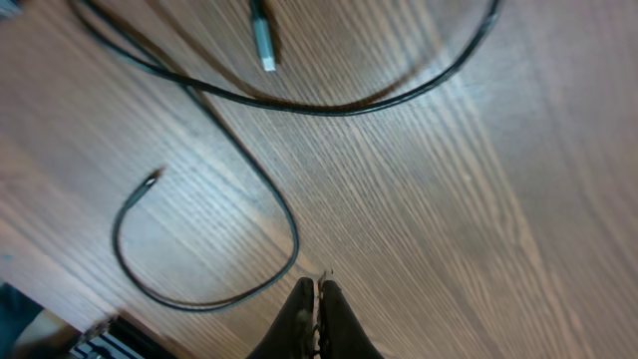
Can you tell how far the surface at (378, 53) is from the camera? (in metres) 0.189 metres.
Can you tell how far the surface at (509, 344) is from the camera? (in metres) 0.308 metres.
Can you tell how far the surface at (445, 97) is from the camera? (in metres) 0.199 metres.
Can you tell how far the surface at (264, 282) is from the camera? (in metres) 0.285 metres.
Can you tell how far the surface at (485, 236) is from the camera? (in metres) 0.249 metres.
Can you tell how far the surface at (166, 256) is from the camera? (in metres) 0.277 metres.
